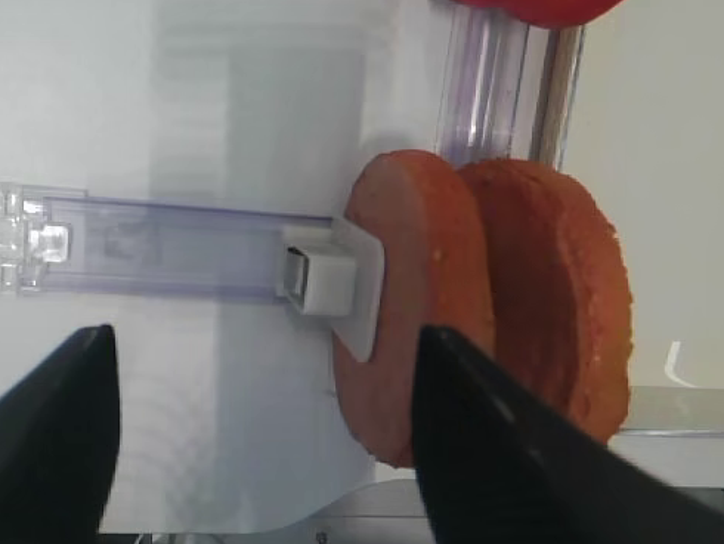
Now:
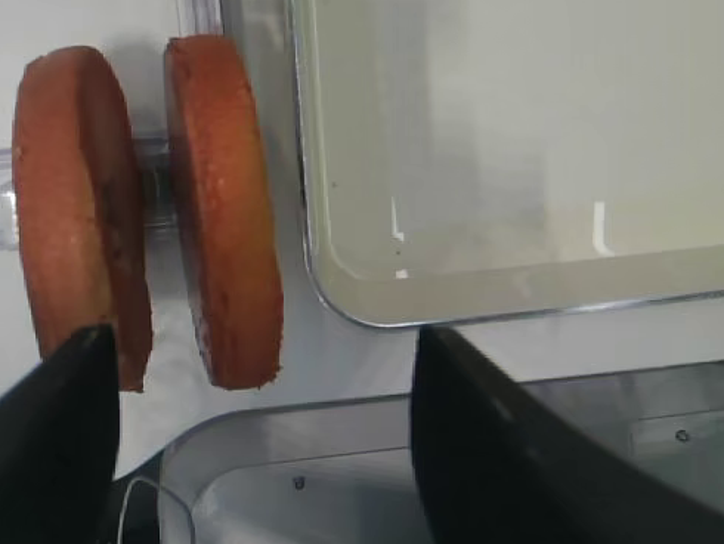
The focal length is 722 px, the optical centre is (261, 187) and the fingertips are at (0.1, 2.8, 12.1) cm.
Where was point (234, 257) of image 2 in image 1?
[602, 375]
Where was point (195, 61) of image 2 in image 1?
[560, 194]
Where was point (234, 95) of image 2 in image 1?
[603, 233]
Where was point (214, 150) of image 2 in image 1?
[593, 280]
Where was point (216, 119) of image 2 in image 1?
[592, 252]
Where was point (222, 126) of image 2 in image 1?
[603, 261]
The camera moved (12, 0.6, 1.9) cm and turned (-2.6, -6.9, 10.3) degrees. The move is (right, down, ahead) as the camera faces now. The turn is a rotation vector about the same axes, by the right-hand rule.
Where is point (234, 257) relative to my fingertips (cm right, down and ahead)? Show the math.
Match in image 1: (602, 375)
Lens distortion: small
With the camera's turn undone = (602, 375) rotated by (2.6, 6.9, -10.3) degrees = (739, 277)
Shift in x = 739 - 234 = 505 px
Pixels from centre = 739 - 261 = 478 px
Depth = (focal length * move right - pixels from centre * move ahead) / shift = (722 * 12 - 478 * 1.9) / 505 = (8664 - 908.2) / 505 = 7755.8 / 505 = 15.4 cm
Right of the camera = (x - centre x) * depth / focal length = (234 - 261) * 15.4 / 722 = -0.6 cm
Down from the camera = (y - centre y) * depth / focal length = (257 - 187) * 15.4 / 722 = 1.5 cm
From the fingertips = (right, down, depth) - fingertips = (-0.6, 1.5, 15.4) - (0.1, 2.8, 12.1) = (-0.7, -1.3, 3.3) cm
Is that point where the fingertips would close? no
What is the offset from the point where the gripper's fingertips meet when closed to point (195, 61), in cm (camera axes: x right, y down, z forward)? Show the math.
Match in image 1: (560, 194)
Lens distortion: small
With the camera's turn undone = (560, 194) rotated by (2.6, 6.9, -10.3) degrees = (661, 96)
Shift in x = 661 - 195 = 466 px
Pixels from centre = 661 - 261 = 400 px
Depth = (focal length * move right - pixels from centre * move ahead) / shift = (722 * 12 - 400 * 1.9) / 466 = (8664 - 760) / 466 = 7904 / 466 = 17.0 cm
Right of the camera = (x - centre x) * depth / focal length = (195 - 261) * 17.0 / 722 = -1.6 cm
Down from the camera = (y - centre y) * depth / focal length = (61 - 187) * 17.0 / 722 = -3.0 cm
From the fingertips = (right, down, depth) - fingertips = (-1.6, -3.0, 17.0) - (0.1, 2.8, 12.1) = (-1.7, -5.8, 4.9) cm
Is that point where the fingertips would close? no
